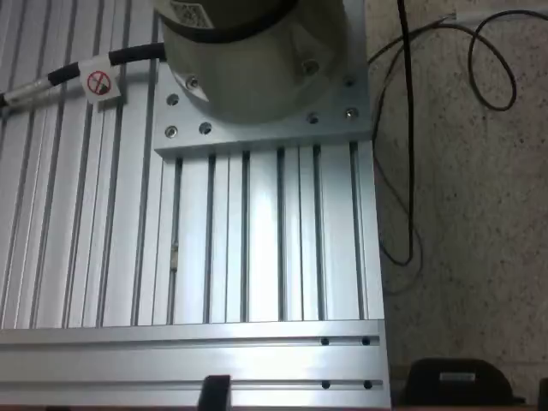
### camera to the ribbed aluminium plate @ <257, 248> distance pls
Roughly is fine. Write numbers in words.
Forty-two centimetres

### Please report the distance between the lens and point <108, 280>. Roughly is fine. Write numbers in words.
Forty-four centimetres

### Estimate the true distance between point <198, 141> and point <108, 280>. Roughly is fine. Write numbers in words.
Fourteen centimetres

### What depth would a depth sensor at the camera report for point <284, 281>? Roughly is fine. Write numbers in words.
Forty-one centimetres

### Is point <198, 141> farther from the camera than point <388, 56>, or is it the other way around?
Point <388, 56>

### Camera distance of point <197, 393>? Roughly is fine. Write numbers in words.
Thirty-nine centimetres

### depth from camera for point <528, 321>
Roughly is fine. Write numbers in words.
One hundred twelve centimetres

